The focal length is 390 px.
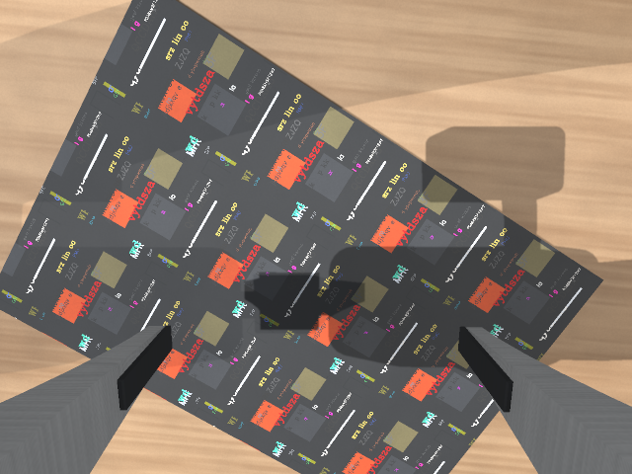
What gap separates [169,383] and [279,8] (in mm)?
189

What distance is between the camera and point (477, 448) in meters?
0.222

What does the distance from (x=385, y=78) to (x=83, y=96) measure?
0.474ft

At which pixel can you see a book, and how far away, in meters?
[277, 258], 0.186 meters

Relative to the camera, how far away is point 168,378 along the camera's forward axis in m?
0.199

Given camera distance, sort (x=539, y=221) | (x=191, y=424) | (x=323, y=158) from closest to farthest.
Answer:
(x=323, y=158)
(x=539, y=221)
(x=191, y=424)

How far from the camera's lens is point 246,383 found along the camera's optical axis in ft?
0.653

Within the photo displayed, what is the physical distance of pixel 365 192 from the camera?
18.0 centimetres

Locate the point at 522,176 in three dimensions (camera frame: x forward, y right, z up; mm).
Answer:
(193, 102, 30)

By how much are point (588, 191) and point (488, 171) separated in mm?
51

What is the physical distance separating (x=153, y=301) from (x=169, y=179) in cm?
6.0

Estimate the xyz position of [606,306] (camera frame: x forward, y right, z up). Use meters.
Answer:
(0.206, 0.152, -0.036)

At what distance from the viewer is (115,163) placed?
7.03 inches

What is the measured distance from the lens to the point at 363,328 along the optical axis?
193mm

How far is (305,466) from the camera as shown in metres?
0.208

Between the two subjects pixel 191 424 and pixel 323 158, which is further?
pixel 191 424

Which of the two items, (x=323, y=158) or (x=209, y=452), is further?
(x=209, y=452)

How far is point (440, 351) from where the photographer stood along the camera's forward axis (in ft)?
0.638
